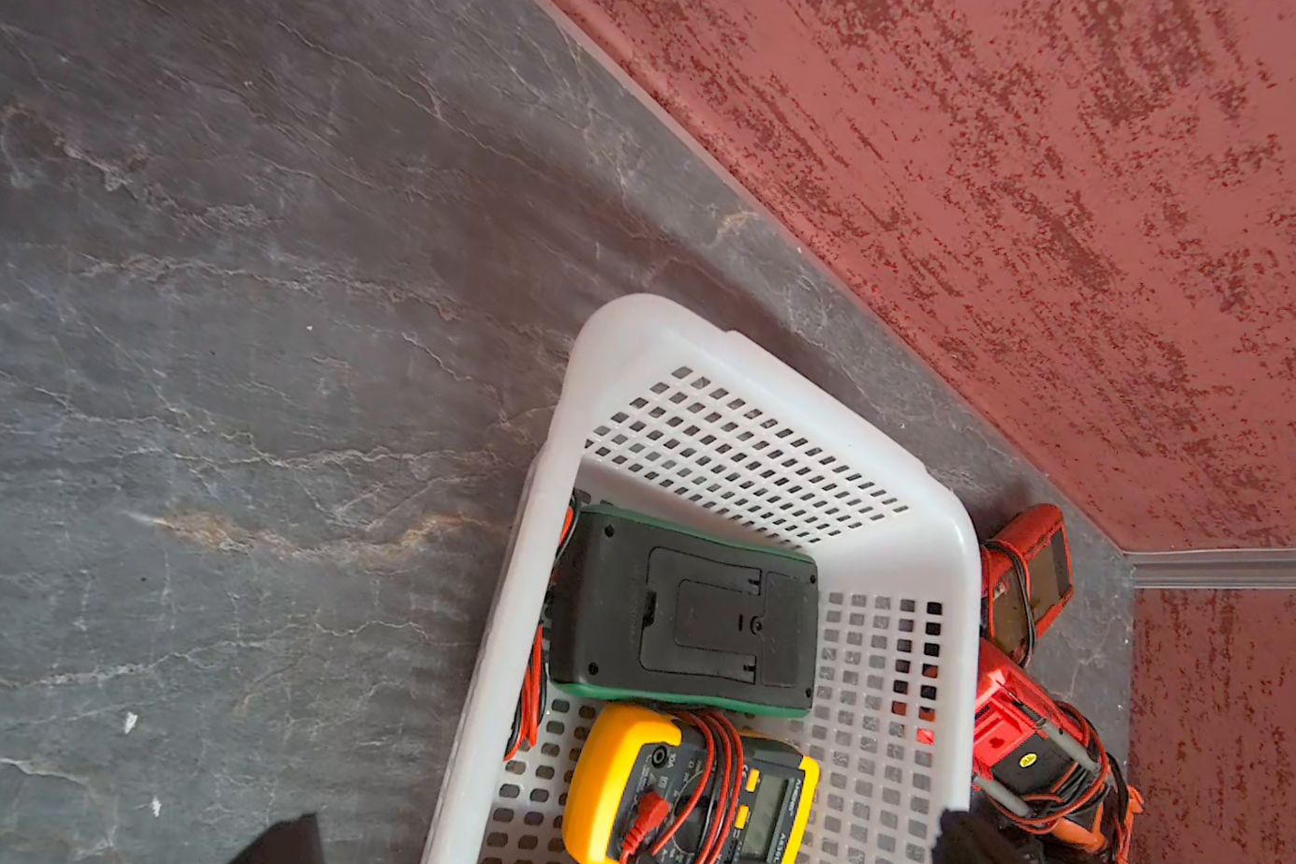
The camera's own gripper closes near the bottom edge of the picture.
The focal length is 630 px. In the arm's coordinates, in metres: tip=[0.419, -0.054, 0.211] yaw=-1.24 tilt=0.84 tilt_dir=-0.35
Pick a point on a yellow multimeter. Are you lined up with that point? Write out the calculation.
Yellow multimeter: at (644, 749)
Where the gripper would land if lowered vertically: (342, 690)
Offset right in the picture ≈ 0.110 m
Offset up in the picture ≈ -0.026 m
Picture right, in the arm's axes = (cos(yaw), sin(yaw)) = (cos(-1.24), sin(-1.24)) = (0.325, -0.946)
Picture up, in the arm's axes = (-sin(yaw), cos(yaw)) = (0.946, 0.325)
Move = offset right · picture right + offset up · picture up = 0.110 · (0.325, -0.946) + (-0.026) · (0.946, 0.325) = (0.011, -0.113) m
New position = tip + move = (0.419, -0.054) + (0.011, -0.113) = (0.430, -0.167) m
Distance to move = √(0.011² + (-0.113)²) = 0.114 m
Lined up (within 0.02 m)? 0.114 ≥ 0.02, so no
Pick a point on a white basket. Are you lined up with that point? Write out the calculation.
White basket: at (694, 433)
Where the gripper would land if lowered vertically: (342, 690)
Offset right in the picture ≈ 0.124 m
Offset up in the picture ≈ 0.100 m
Picture right, in the arm's axes = (cos(yaw), sin(yaw)) = (cos(-1.24), sin(-1.24)) = (0.325, -0.946)
Picture up, in the arm's axes = (-sin(yaw), cos(yaw)) = (0.946, 0.325)
Move = offset right · picture right + offset up · picture up = 0.124 · (0.325, -0.946) + 0.100 · (0.946, 0.325) = (0.135, -0.085) m
New position = tip + move = (0.419, -0.054) + (0.135, -0.085) = (0.554, -0.139) m
Distance to move = √(0.135² + (-0.085)²) = 0.160 m
Lined up (within 0.02 m)? 0.160 ≥ 0.02, so no
